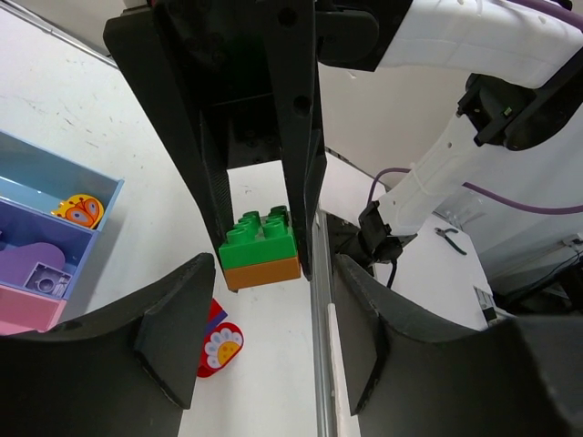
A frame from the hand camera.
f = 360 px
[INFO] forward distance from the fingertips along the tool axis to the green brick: 7 millimeters
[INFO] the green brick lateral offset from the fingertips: left: 6 millimeters
